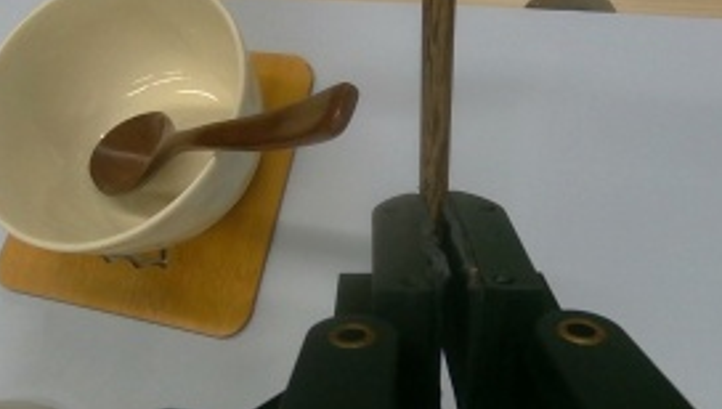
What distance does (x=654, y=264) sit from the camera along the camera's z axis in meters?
0.23

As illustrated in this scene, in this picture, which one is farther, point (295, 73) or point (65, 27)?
point (295, 73)

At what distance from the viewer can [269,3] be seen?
1.014ft

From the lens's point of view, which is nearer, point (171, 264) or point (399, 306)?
point (399, 306)

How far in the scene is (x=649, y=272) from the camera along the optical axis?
0.747 ft

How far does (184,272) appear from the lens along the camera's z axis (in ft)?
0.89

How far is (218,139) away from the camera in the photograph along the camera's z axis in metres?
0.20

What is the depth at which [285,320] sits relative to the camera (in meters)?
0.26

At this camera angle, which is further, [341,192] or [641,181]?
[341,192]

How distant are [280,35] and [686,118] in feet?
0.65

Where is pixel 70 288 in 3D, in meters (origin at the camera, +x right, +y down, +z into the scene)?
(-0.140, 0.040, 0.281)

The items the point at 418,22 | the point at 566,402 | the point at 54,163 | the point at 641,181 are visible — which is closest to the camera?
the point at 566,402

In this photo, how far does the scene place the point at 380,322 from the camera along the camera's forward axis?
0.245ft

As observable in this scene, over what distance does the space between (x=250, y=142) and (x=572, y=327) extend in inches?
5.20

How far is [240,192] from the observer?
0.25 m

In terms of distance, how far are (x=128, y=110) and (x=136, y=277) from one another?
81 mm

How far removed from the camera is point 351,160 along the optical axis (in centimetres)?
27.1

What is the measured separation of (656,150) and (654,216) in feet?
0.10

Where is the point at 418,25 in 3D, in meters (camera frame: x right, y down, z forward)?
(0.029, -0.091, 0.291)

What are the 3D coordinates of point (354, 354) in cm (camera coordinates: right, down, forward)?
(-0.1, 1.8, 6.9)

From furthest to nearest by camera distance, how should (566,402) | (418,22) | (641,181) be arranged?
(418,22) > (641,181) > (566,402)

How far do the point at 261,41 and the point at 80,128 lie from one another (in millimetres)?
98

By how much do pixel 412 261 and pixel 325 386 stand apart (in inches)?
1.07
